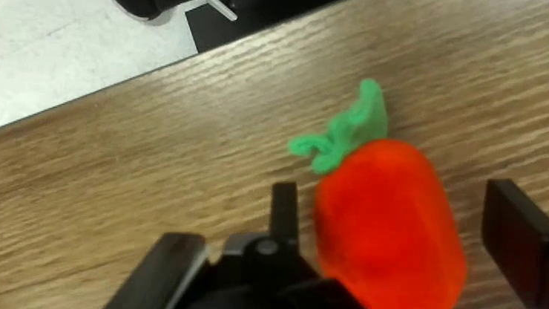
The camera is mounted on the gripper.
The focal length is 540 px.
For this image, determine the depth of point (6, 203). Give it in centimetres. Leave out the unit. 21.9
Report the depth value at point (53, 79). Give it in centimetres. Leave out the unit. 97.5
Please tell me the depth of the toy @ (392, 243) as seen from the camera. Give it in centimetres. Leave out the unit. 14.3
